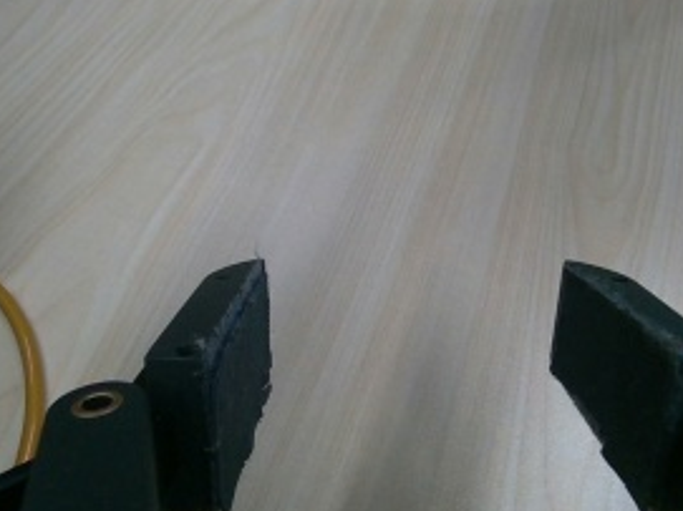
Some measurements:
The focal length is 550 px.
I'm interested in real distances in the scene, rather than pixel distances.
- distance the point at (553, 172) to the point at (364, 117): 8 centimeters
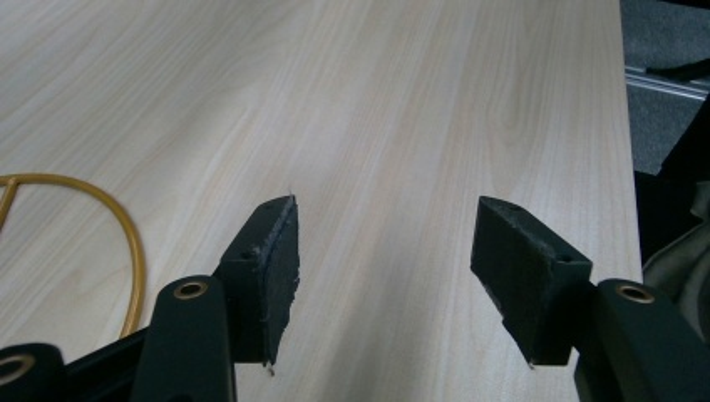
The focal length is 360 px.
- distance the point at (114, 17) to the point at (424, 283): 30 centimeters
